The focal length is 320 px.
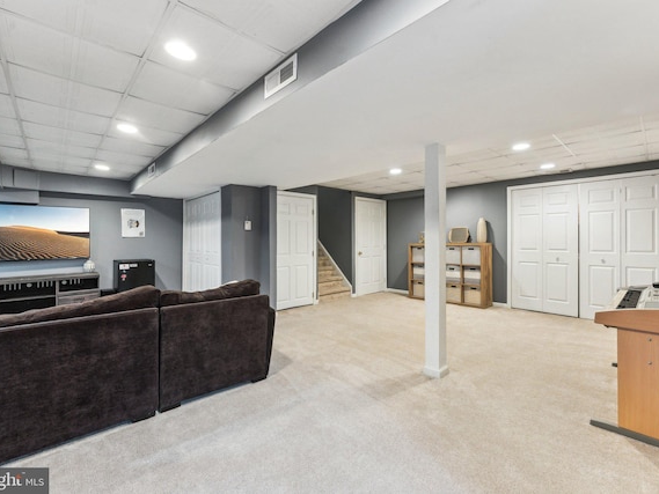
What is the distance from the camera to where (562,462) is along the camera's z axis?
178 cm

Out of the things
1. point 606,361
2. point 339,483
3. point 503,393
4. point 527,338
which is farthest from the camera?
point 527,338

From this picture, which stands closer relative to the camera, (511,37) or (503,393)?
(511,37)

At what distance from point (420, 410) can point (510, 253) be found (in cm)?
438

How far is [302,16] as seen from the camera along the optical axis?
1622 millimetres

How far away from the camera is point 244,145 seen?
3.03m

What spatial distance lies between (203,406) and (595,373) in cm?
351

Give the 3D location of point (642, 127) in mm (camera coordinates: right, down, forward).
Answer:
(3095, -1179, 3063)

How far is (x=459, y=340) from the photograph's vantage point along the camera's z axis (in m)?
3.94

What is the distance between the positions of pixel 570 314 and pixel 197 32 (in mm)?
6073

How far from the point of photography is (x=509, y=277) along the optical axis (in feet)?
18.8

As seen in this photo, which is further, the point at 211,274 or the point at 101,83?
the point at 211,274

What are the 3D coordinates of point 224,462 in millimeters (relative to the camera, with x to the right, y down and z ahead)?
(-601, 1234, 1850)

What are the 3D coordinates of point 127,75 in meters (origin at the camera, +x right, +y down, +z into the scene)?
(-1.39, -1.19, 2.26)

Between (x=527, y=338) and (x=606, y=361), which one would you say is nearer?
(x=606, y=361)

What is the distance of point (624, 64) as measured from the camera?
5.22 feet

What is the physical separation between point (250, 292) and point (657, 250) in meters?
5.41

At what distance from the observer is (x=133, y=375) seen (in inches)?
88.7

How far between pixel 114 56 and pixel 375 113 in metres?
1.70

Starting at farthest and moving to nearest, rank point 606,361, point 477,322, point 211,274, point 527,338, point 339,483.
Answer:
1. point 211,274
2. point 477,322
3. point 527,338
4. point 606,361
5. point 339,483

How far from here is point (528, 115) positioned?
2.26 metres

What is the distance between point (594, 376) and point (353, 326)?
2731 mm

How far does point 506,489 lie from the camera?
1.58 meters
